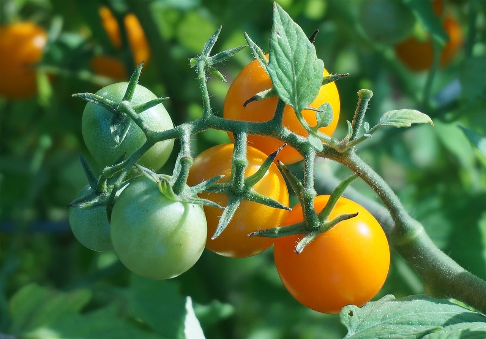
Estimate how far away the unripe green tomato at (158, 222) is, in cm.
34.0
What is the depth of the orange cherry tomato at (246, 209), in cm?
35.9
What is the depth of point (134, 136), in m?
0.356
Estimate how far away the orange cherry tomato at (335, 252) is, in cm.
35.8
